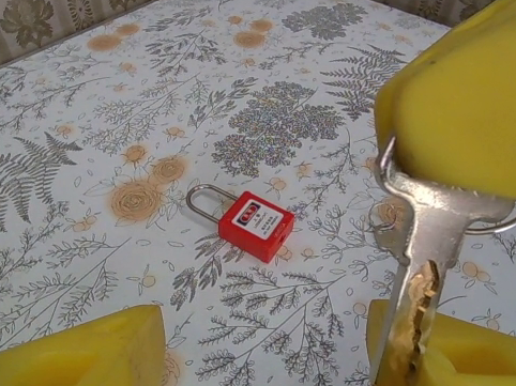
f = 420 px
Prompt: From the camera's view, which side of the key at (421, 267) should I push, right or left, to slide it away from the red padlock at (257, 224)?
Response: left

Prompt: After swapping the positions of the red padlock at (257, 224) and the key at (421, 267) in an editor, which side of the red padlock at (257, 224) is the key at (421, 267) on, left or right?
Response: left

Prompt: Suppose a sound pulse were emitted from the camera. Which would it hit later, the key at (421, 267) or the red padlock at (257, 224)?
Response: the red padlock

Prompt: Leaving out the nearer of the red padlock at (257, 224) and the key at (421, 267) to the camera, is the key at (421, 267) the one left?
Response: no

